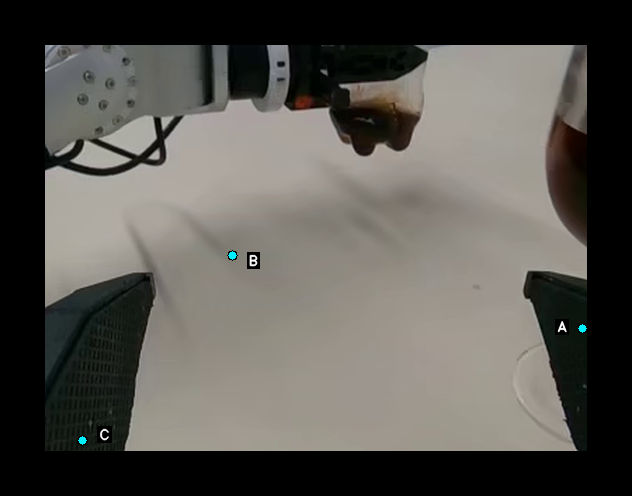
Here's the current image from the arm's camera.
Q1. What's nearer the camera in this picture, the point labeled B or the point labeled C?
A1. point labeled C

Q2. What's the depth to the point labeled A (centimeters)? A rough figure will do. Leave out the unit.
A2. 9

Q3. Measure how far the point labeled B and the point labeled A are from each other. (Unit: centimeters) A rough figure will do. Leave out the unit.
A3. 32

